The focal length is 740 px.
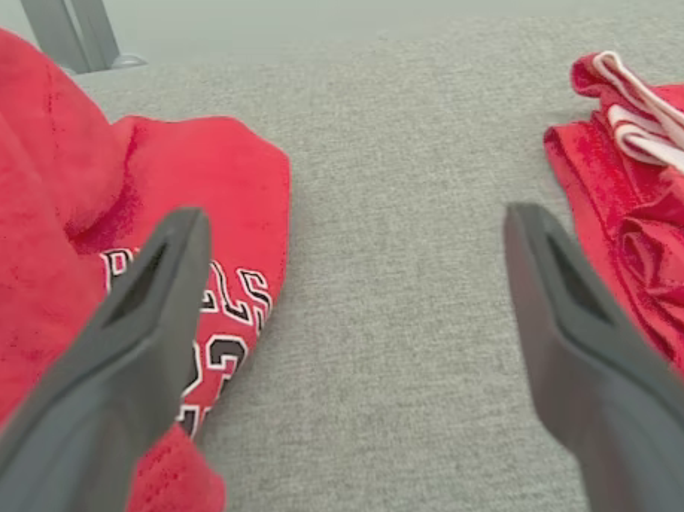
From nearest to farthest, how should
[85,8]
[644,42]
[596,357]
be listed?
[596,357], [644,42], [85,8]

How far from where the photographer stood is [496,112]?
0.339 meters

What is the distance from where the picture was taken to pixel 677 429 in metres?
0.078

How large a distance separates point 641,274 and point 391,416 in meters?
0.093

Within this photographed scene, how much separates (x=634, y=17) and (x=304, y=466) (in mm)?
324

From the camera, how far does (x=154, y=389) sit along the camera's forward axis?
8.7cm

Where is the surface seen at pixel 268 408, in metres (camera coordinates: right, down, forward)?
(-0.023, 0.046, 0.232)

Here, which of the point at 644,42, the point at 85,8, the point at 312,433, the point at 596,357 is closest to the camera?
the point at 596,357

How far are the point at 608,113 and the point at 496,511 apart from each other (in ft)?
0.522

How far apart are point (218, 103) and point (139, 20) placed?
39.4cm

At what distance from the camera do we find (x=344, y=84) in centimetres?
38.0

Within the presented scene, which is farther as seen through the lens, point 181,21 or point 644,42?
point 181,21

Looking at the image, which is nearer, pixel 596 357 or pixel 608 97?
pixel 596 357

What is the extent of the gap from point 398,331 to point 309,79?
0.187 meters

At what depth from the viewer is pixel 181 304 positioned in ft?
0.311

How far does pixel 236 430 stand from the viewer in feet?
0.747

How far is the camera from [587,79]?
1.010 feet

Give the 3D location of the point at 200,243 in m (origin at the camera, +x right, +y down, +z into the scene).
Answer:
(-0.020, -0.002, 0.103)

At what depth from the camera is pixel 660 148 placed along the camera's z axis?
0.265 meters

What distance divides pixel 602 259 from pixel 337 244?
0.308ft

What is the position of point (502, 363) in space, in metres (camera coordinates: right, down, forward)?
(0.049, 0.033, 0.236)

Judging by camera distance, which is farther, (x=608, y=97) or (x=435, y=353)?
(x=608, y=97)

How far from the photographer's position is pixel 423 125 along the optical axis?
0.337 meters
